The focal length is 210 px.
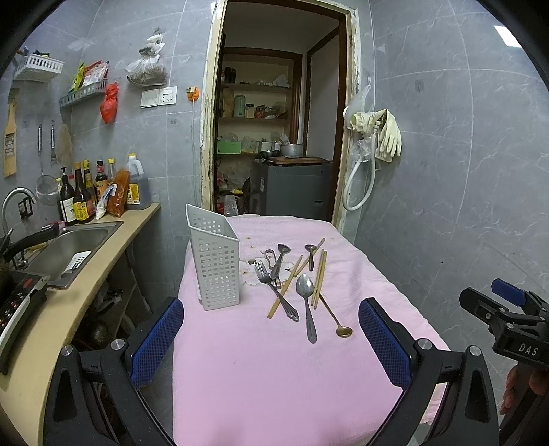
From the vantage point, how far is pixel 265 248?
1.871ft

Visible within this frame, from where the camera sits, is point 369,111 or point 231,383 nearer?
point 231,383

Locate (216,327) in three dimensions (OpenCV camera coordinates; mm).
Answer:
(-93, 148, 327)

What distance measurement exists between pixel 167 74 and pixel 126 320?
1.265m

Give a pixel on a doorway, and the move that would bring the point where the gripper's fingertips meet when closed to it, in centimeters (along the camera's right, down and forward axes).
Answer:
(278,137), offset (6.8, -112.3, 193.4)

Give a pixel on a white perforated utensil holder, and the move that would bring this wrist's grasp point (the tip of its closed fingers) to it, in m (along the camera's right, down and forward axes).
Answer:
(215, 260), offset (-0.086, -0.002, 0.190)

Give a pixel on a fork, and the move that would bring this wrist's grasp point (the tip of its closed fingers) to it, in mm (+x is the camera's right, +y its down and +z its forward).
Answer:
(270, 286), offset (-2, 63, 301)

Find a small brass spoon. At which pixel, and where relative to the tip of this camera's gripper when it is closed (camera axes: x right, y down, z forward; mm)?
[334, 317], offset (116, 109, 230)

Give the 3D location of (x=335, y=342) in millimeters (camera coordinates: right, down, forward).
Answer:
(105, 170, 307)

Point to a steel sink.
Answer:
(69, 247)

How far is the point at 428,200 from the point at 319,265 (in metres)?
0.554

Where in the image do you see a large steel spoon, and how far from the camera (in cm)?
[305,294], 41.1 cm

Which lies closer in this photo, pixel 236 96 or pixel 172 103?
pixel 172 103

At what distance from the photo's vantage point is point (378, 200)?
37.61 inches

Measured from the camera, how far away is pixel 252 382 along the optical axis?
24.1 centimetres

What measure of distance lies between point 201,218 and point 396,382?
39.0cm

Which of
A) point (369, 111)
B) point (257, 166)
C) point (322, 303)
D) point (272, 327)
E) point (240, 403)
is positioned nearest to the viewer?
point (240, 403)

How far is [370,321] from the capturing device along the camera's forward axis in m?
0.092

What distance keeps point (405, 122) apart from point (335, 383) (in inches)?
38.58

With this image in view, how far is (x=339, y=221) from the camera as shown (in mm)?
1144

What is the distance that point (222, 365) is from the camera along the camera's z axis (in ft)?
0.854

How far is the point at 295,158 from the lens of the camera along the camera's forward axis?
4.594 feet

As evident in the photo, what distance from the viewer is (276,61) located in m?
1.659
